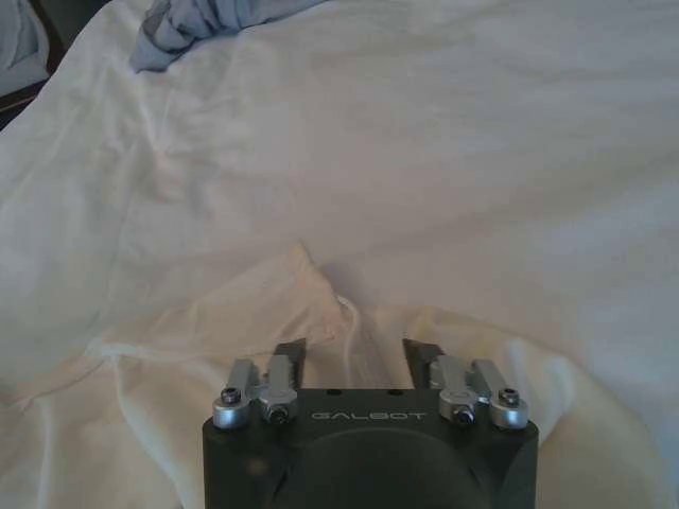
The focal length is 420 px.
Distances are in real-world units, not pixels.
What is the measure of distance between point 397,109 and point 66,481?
15.24 inches

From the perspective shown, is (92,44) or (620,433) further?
(92,44)

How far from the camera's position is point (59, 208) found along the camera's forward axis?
1.572 feet

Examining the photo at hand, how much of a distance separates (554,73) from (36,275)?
52.9 cm

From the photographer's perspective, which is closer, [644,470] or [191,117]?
[644,470]

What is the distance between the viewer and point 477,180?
31.9cm

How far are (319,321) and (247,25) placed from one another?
0.671 meters

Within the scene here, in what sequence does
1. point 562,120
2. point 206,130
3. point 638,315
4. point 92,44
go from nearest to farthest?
point 638,315
point 562,120
point 206,130
point 92,44

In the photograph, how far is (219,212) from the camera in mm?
404

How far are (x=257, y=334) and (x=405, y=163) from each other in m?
0.195

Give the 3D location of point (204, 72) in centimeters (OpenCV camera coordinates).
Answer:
(-20.4, -28.8, 64.2)

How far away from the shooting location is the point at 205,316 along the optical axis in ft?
0.925

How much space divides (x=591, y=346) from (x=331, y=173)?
0.821ft

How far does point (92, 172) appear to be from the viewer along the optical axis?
518mm

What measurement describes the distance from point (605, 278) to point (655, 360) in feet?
0.171

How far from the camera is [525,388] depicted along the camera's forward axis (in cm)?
20.2

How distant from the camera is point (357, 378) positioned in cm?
22.9

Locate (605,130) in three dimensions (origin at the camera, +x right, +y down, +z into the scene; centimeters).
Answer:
(20.1, -9.4, 30.7)

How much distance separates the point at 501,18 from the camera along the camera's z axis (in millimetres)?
451

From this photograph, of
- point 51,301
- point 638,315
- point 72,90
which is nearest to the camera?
point 638,315

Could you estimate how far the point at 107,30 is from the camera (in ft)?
3.426

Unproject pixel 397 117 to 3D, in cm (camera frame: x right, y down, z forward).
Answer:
(6.0, -13.6, 40.1)
